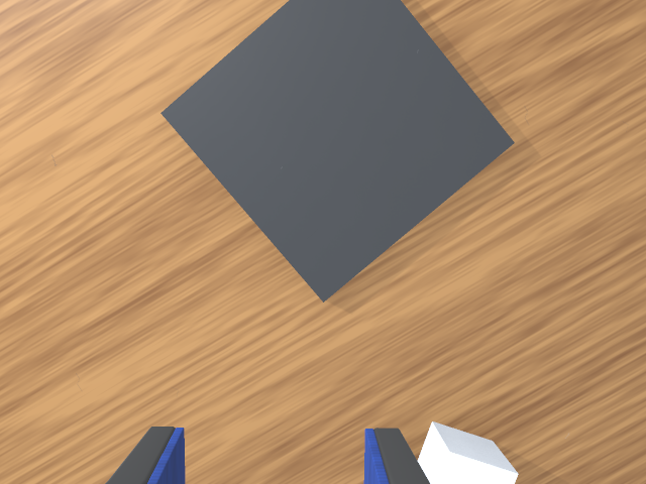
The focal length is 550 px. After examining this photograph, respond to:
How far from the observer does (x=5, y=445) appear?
9.83 inches

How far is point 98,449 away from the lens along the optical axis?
25.2cm

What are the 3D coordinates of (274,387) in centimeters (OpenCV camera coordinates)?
(-2.3, 6.7, 25.3)

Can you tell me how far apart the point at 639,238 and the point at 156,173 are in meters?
0.22

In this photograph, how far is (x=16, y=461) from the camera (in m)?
0.25

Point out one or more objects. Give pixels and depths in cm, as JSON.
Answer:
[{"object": "tile", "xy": [337, 131], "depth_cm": 23.6}, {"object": "cube", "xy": [463, 459], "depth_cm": 22.9}]

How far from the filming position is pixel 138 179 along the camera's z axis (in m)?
0.24

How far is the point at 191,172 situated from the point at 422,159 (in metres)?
0.10

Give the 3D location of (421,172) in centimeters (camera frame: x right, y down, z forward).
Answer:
(4.2, -3.0, 24.0)

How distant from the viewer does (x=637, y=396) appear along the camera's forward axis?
10.30 inches

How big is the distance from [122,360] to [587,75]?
242 millimetres

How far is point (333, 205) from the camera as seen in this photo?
9.41 inches

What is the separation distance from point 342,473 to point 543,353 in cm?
10.8

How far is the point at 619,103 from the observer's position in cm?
24.8

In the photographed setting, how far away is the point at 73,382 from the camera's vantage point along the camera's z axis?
249mm
